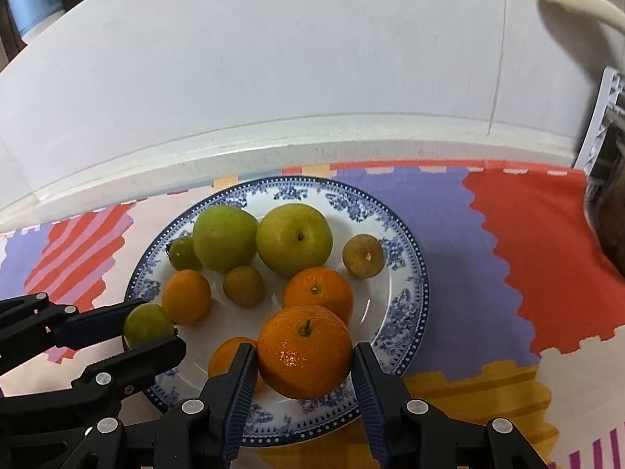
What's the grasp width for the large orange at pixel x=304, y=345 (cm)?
Probably around 3.7 cm.

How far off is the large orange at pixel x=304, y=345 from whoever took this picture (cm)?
Its depth is about 10.8 cm.

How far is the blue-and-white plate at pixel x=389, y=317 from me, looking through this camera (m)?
Roughly 0.172 m from the viewpoint.

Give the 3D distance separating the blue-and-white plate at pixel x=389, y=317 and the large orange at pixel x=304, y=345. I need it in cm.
Just about 8.2 cm.

